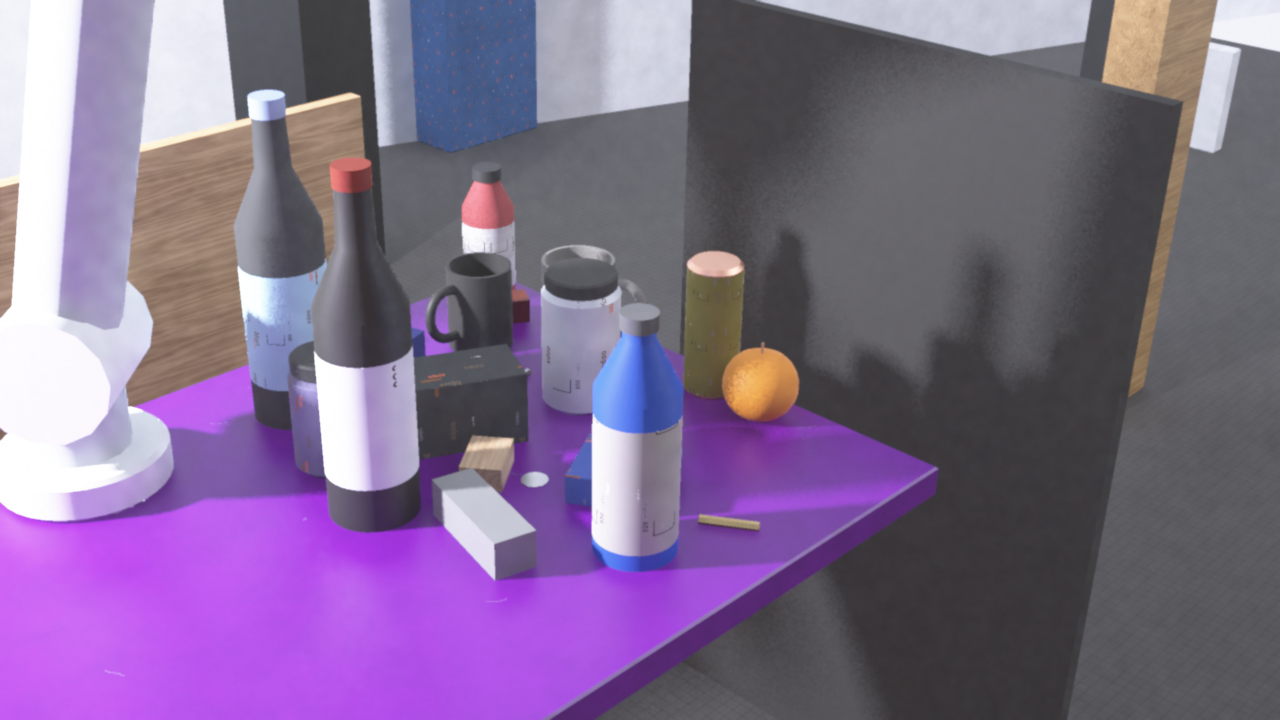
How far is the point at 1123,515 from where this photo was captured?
2.600 metres

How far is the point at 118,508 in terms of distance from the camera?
4.063 feet

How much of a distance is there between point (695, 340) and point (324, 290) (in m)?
0.393

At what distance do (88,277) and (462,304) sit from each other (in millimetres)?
404

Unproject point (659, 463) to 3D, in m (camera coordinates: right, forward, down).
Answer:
(0.015, 1.143, 0.078)

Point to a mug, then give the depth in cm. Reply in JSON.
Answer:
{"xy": [475, 302], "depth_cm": 147.9}

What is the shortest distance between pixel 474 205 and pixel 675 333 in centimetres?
165.2

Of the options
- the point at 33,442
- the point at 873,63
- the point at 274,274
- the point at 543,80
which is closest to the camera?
the point at 33,442

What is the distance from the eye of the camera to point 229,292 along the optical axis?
174.1cm

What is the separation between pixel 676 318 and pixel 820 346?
1.446m

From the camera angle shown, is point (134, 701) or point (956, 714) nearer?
point (134, 701)

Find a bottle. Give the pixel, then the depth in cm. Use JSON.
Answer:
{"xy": [365, 368], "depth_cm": 115.7}

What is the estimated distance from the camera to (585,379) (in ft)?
4.528

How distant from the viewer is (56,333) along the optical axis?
1.162 m

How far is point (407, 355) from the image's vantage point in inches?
46.48

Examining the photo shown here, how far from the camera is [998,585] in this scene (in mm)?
1756

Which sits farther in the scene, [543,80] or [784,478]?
[543,80]

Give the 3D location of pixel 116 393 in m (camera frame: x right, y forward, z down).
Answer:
(-0.419, 1.211, 0.027)

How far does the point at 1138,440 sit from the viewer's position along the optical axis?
283.3cm
